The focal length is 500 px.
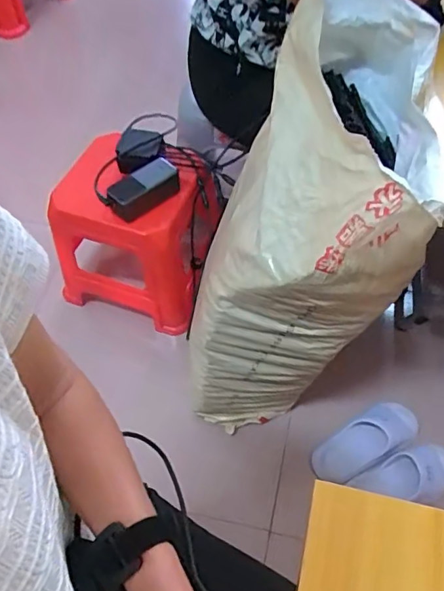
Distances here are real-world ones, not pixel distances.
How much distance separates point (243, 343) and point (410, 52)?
486 mm

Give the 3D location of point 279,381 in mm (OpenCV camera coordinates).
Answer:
(99, 149, 840)

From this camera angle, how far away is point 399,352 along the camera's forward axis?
1.095 m

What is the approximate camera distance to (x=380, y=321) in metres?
1.134

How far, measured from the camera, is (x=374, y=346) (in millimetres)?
1124

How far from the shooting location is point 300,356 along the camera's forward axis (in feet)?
2.481

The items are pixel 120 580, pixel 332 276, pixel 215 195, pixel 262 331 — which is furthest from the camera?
pixel 215 195

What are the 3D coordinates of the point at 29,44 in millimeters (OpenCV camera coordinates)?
(-570, -744, 1585)

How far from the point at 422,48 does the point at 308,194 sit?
35.4 cm

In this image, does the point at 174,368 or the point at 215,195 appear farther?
the point at 174,368

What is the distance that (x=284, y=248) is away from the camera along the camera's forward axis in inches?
23.03

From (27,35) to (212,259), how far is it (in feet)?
3.992

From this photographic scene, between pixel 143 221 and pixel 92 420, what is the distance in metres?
0.577

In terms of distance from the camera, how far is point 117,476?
36.0 cm

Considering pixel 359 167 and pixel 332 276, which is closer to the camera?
pixel 359 167

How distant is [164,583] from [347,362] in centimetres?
90.8

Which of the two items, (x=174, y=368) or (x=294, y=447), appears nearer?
(x=294, y=447)

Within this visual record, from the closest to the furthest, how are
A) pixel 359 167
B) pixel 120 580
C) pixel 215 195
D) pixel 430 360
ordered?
pixel 120 580, pixel 359 167, pixel 215 195, pixel 430 360

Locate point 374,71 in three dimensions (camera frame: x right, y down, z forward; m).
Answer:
(0.237, -0.345, 0.788)

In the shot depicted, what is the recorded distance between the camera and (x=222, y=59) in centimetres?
85.6

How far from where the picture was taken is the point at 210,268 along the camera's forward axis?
737 mm

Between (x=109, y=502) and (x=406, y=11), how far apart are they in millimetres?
731

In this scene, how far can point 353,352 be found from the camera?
3.758 ft
